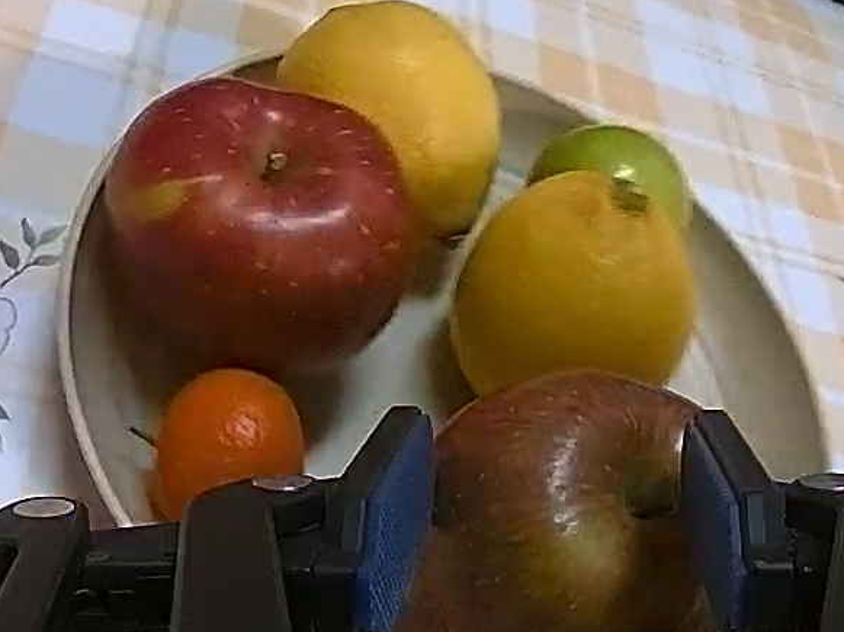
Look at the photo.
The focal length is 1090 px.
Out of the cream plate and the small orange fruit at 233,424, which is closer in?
The small orange fruit.
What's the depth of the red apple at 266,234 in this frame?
20.1 cm.
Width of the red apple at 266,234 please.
6.5 cm.
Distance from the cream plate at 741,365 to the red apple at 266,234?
15.5 cm.
